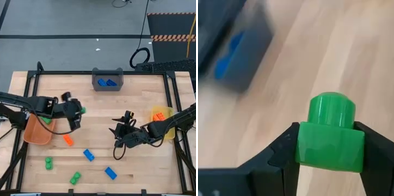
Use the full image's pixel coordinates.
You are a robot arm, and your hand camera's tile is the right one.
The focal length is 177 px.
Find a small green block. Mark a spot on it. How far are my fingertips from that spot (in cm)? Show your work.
Where the fingertips would meet: pixel (327, 130), depth ≈ 11.0 cm
Small green block: pixel (331, 144), depth ≈ 7.9 cm
Ahead = object depth − fingertip depth = 7.9 − 11.0 = -3.1 cm
Right of the fingertips ≈ -0.1 cm
Down from the fingertips ≈ 0.1 cm
Distance = √(ahead² + right² + down²) = √((-3.1)² + (-0.1)² + 0.1²) = 3.1 cm
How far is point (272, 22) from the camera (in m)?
0.41
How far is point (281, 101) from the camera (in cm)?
32.9
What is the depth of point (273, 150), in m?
0.07
